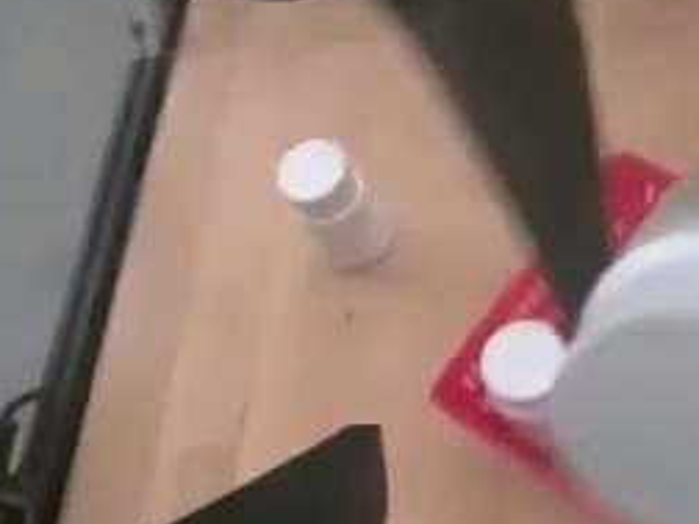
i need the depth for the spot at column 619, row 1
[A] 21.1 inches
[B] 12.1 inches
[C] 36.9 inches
[A]

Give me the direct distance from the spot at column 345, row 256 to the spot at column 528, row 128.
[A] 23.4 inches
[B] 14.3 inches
[B]

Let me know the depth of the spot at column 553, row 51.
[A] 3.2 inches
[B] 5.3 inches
[B]

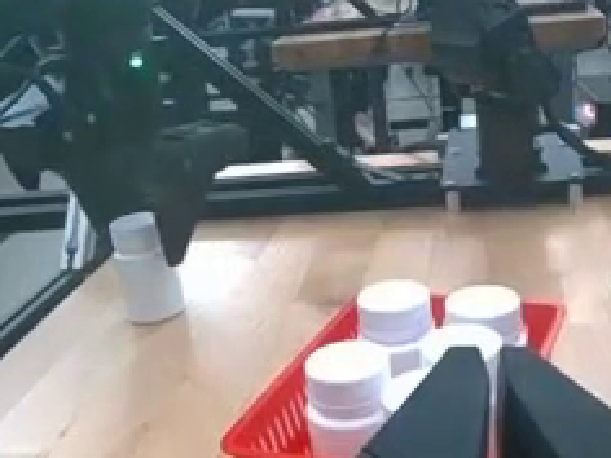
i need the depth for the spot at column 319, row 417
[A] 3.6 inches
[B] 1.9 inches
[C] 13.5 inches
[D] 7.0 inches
[C]

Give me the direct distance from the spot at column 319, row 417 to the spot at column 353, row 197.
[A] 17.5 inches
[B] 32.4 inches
[A]

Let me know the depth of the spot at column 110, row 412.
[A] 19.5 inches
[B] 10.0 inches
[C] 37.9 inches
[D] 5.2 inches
[A]

